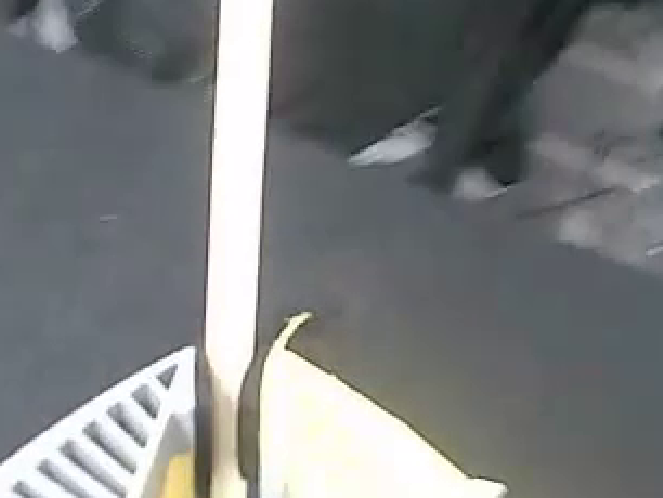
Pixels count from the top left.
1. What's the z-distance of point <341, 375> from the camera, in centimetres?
43.6 cm
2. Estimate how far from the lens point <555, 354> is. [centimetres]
46.7 cm
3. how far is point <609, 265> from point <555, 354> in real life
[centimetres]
6.2 cm
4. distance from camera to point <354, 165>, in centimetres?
49.3 cm
